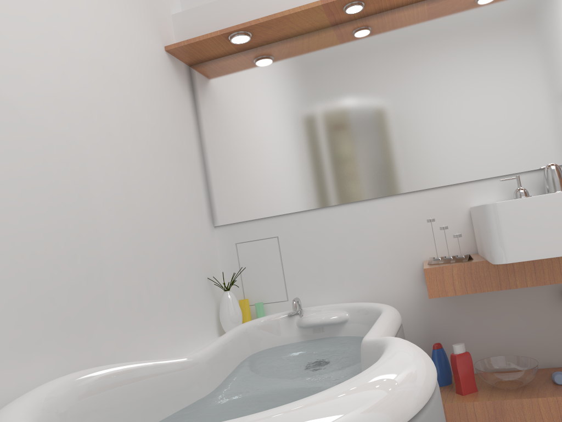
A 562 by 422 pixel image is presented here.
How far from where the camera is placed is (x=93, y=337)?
1.56 meters

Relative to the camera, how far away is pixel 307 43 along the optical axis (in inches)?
97.3

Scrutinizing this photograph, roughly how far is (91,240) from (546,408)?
1.77 m

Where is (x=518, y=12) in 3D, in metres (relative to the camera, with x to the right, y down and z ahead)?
(1.07, -0.89, 2.20)

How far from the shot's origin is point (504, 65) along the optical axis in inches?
87.1

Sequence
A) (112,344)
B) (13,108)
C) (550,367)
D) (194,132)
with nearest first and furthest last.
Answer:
(13,108)
(112,344)
(550,367)
(194,132)

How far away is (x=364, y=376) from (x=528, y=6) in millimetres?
2042

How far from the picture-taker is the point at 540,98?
2.17m

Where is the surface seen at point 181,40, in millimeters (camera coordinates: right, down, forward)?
(-518, -885, 2529)

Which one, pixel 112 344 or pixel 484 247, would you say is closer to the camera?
pixel 112 344

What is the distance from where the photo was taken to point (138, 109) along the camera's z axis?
81.5 inches

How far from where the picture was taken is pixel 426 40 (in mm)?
2310

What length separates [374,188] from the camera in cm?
237

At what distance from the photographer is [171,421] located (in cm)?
146

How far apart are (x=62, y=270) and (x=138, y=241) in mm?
436

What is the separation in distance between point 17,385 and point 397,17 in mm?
2156

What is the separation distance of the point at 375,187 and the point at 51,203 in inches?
57.4

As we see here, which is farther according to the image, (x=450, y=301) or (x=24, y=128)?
(x=450, y=301)

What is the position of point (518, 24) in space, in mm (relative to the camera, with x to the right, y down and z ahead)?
(1073, -842, 2200)

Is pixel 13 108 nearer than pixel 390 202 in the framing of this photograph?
Yes

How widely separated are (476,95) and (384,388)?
1803 millimetres

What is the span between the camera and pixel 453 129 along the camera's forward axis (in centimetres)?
227

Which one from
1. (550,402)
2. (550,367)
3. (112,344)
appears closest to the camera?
(112,344)
